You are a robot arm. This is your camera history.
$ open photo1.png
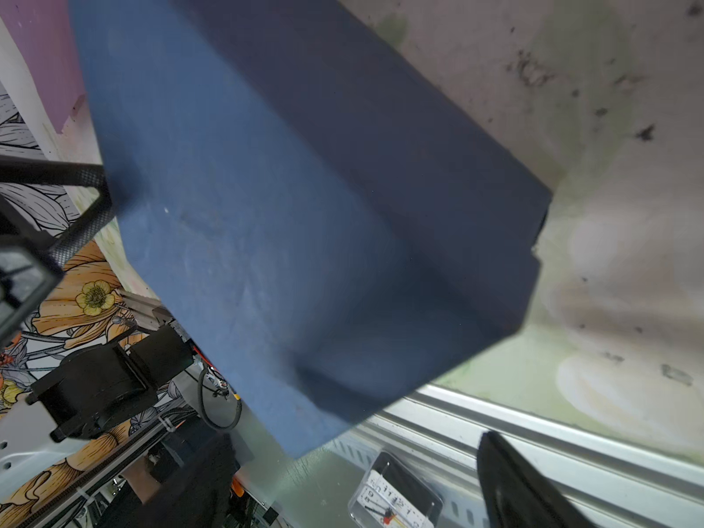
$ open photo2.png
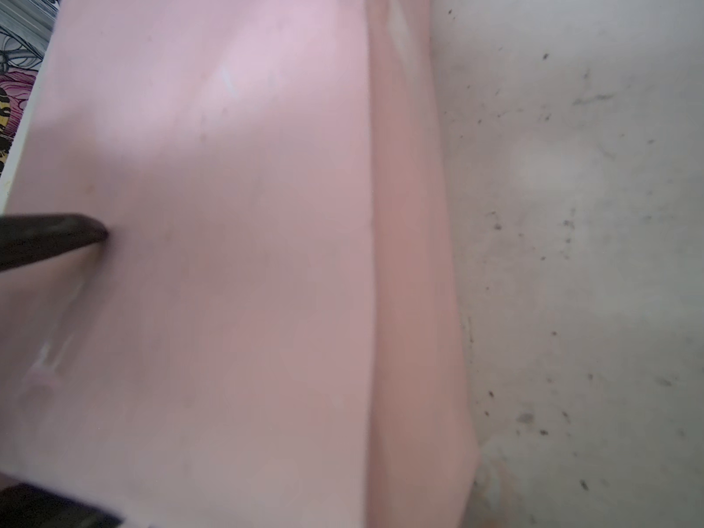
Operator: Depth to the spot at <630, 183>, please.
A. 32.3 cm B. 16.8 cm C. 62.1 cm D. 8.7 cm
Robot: D
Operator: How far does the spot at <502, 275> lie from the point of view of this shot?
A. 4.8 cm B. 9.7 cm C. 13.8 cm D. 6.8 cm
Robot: B
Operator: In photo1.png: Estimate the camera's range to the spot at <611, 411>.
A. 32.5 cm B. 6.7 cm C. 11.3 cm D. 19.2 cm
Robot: C
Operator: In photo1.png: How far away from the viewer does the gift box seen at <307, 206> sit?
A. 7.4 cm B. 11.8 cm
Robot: A
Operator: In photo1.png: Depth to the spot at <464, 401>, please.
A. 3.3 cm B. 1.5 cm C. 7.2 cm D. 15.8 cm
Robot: D
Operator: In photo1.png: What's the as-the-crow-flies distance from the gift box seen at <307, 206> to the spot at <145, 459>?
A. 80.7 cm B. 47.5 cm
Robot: A
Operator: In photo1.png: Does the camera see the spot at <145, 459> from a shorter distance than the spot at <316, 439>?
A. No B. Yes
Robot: A
